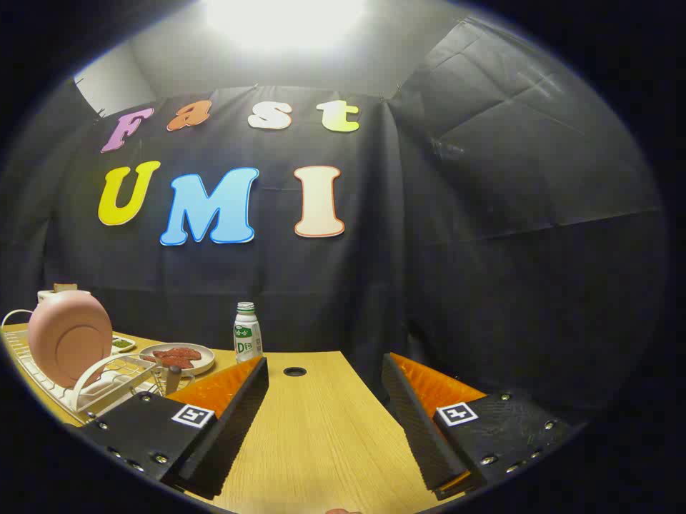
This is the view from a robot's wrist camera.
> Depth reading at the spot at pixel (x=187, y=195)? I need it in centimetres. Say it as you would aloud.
sixty-seven centimetres
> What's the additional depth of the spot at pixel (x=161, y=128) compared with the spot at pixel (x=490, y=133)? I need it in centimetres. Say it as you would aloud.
twenty centimetres
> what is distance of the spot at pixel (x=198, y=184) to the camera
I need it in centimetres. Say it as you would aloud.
sixty-nine centimetres
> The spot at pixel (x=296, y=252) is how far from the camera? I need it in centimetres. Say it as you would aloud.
seventy-two centimetres
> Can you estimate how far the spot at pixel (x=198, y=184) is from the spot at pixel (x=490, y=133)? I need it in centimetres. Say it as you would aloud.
ninety-eight centimetres
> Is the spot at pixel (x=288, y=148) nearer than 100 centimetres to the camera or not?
yes
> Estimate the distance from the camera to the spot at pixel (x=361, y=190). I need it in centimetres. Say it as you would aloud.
eighty-two centimetres
